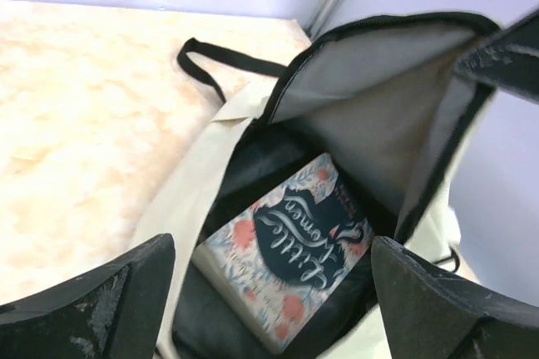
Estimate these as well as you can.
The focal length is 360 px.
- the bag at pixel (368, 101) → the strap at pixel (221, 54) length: 13.2 in.
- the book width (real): 5.0 in.
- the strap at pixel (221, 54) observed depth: 22.9 in.
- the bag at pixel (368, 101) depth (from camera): 13.1 in.
